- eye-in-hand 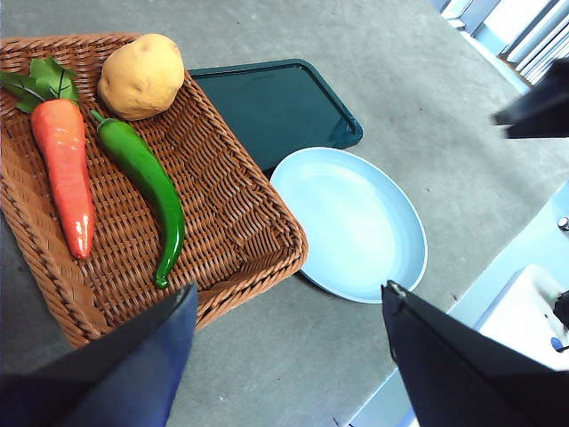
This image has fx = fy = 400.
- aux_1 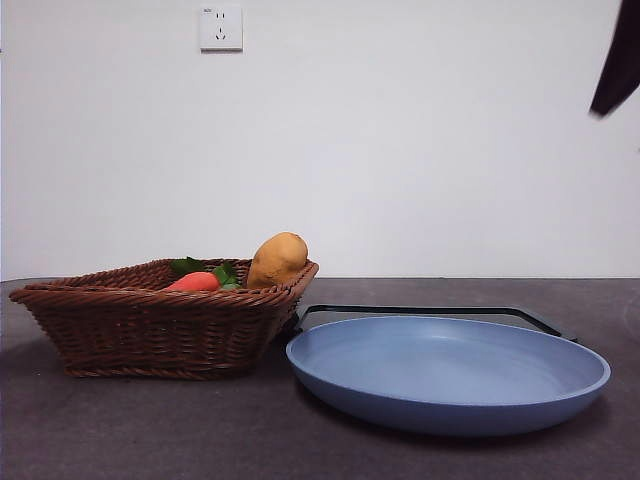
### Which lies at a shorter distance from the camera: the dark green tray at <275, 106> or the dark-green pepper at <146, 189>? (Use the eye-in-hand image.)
The dark-green pepper.

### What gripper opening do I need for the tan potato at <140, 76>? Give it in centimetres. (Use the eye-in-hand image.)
8.4 cm.

